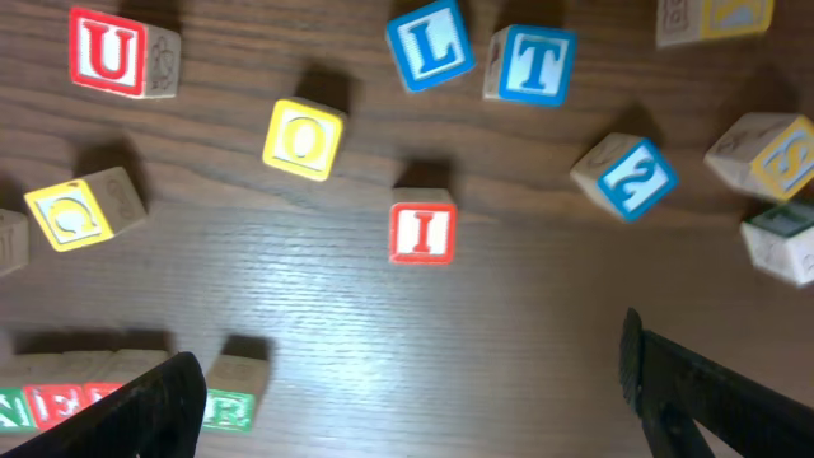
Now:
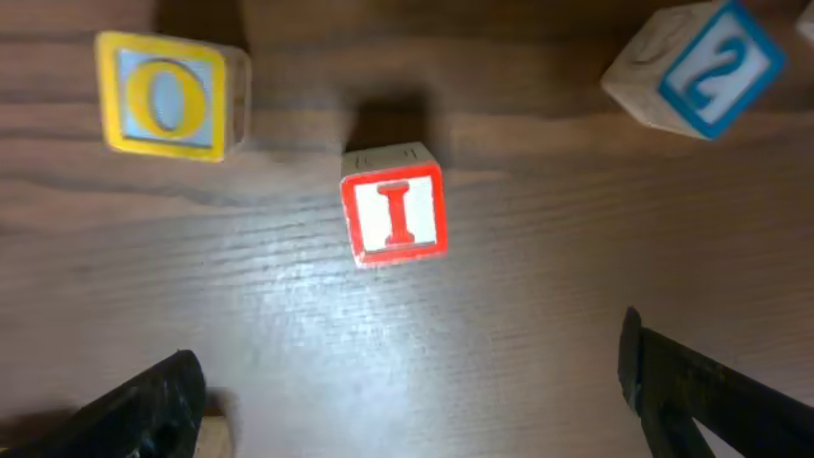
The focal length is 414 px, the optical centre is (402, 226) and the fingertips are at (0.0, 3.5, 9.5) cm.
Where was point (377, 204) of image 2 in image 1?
[412, 224]
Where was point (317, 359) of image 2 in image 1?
[342, 330]
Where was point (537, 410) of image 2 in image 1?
[499, 406]
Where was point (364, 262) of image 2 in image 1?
[395, 260]
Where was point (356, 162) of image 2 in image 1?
[403, 194]
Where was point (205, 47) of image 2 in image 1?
[331, 114]
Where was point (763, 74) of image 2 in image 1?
[665, 186]
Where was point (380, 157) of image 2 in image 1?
[419, 194]
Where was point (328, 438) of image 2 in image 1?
[335, 395]
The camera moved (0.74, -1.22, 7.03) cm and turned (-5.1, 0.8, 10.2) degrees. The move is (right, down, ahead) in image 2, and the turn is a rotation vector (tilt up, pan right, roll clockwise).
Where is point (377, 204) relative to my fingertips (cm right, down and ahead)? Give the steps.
In image 1: (412, 224)
Lens distortion: small
With the camera's turn undone = (412, 224) rotated by (5.1, -0.8, -10.2) degrees = (402, 186)
Shift in x = 402 - 377 = 25 px
Pixels from centre = 402 - 402 = 0 px
Depth = (focal length * move right - pixels from centre * move ahead) / shift = (414 * 0.74 - 0 * 7.03) / 25 = (306.36 - 0) / 25 = 306.36 / 25 = 12.3 cm
Right of the camera = (x - centre x) * depth / focal length = (377 - 402) * 12.3 / 414 = -0.7 cm
Down from the camera = (y - centre y) * depth / focal length = (204 - 226) * 12.3 / 414 = -0.7 cm
From the fingertips = (right, down, depth) - fingertips = (-0.7, -0.7, 12.3) - (0.0, 3.5, 9.5) = (-0.7, -4.2, 2.8) cm
Between the fingers? no
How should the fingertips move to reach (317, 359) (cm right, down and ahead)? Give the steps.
In image 1: (342, 330)
Lens distortion: small
With the camera's turn undone = (342, 330) rotated by (5.1, -0.8, -10.2) degrees = (353, 301)
Shift in y = 301 - 359 = -58 px
Pixels from centre = 301 - 226 = 75 px
Depth = (focal length * move down - pixels from centre * move ahead) / shift = (414 * (-1.22) - 75 * 7.03) / (-58) = (-505.08 - 527.25) / (-58) = -1032.33 / (-58) = 17.8 cm
Right of the camera = (x - centre x) * depth / focal length = (317 - 402) * 17.8 / 414 = -3.7 cm
Down from the camera = (y - centre y) * depth / focal length = (359 - 226) * 17.8 / 414 = 5.7 cm
From the fingertips = (right, down, depth) - fingertips = (-3.7, 5.7, 17.8) - (0.0, 3.5, 9.5) = (-3.7, 2.2, 8.3) cm
Between the fingers? no
